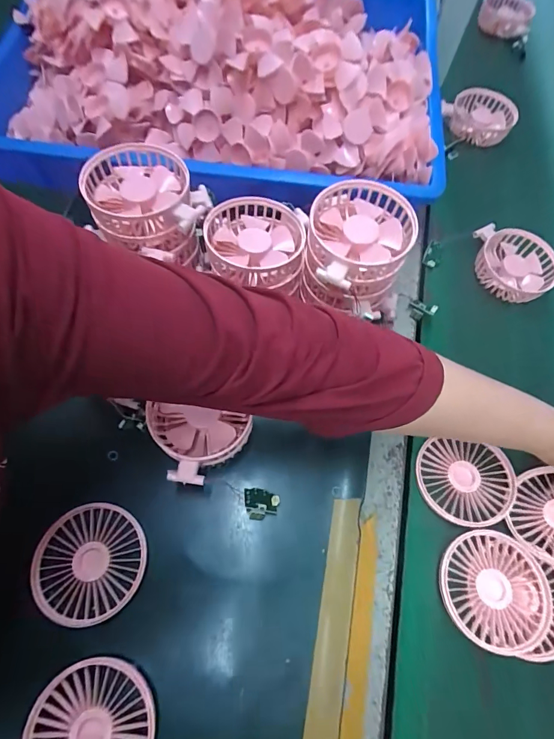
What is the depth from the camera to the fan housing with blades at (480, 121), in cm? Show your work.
Edge pixels: (441, 114), (519, 114)
True size across the view: about 11.4 cm
Size in pixels = 519 - 441 = 78 px
Focal length: about 390 px
Depth = focal length * true size / size in pixels = 390 * 11.4 / 78 = 57.0 cm
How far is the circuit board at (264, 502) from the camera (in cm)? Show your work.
Edge pixels: (244, 504), (280, 504)
True size across the view: about 3.2 cm
Size in pixels = 280 - 244 = 36 px
Depth = focal length * true size / size in pixels = 390 * 3.2 / 36 = 34.7 cm
